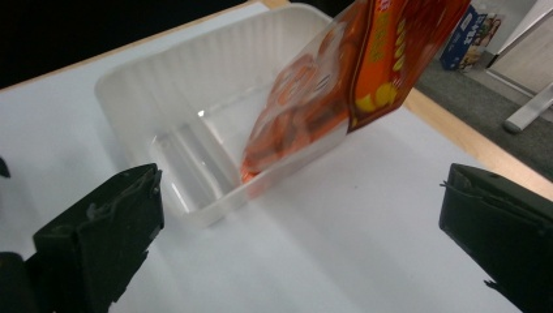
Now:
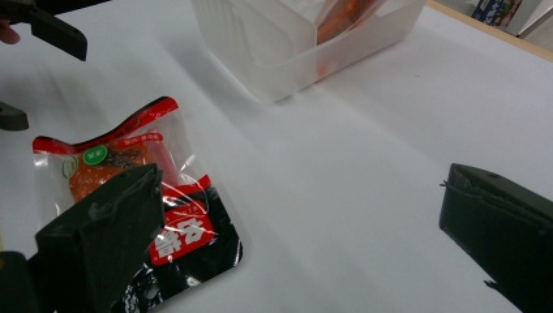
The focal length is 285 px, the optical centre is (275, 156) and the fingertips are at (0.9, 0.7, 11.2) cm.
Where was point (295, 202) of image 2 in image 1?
out of view
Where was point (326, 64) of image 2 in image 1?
[260, 186]
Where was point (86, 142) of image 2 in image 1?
out of view
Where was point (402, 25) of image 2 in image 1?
[336, 138]
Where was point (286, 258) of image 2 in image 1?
out of view
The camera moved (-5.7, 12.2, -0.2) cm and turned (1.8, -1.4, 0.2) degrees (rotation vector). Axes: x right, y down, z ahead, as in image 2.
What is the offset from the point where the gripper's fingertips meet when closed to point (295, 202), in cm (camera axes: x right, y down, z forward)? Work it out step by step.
Match in image 1: out of view, so can't triangulate
Depth ≈ 20.9 cm
Right of the camera = (x − centre x) × depth / focal length = (295 − 275) × 20.9 / 285 = 1.5 cm
Down from the camera = (y − centre y) × depth / focal length = (202 − 156) × 20.9 / 285 = 3.4 cm
Offset = (right, down, depth) − fingertips = (1.5, 3.4, 20.9) − (0.9, 0.7, 11.2) = (0.6, 2.7, 9.7) cm
Between the fingers? no
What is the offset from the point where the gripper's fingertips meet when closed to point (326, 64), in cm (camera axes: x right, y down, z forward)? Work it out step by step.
Match in image 1: (260, 186)
Lens distortion: small
Without the rotation = (260, 186) rotated by (-1.8, 1.4, -0.2) degrees = (267, 195)
Shift in y = 195 − 64 = 131 px
Pixels from centre = 195 − 156 = 39 px
Depth = (focal length × move down − pixels from centre × move ahead) / shift = (285 × 12.2 − 39 × (-0.2)) / 131 = (3477 − (-7.8)) / 131 = 3484.8 / 131 = 26.6 cm
Right of the camera = (x − centre x) × depth / focal length = (326 − 275) × 26.6 / 285 = 4.8 cm
Down from the camera = (y − centre y) × depth / focal length = (64 − 156) × 26.6 / 285 = -8.6 cm
Offset = (right, down, depth) − fingertips = (4.8, -8.6, 26.6) − (0.9, 0.7, 11.2) = (3.9, -9.3, 15.4) cm
Between the fingers? no
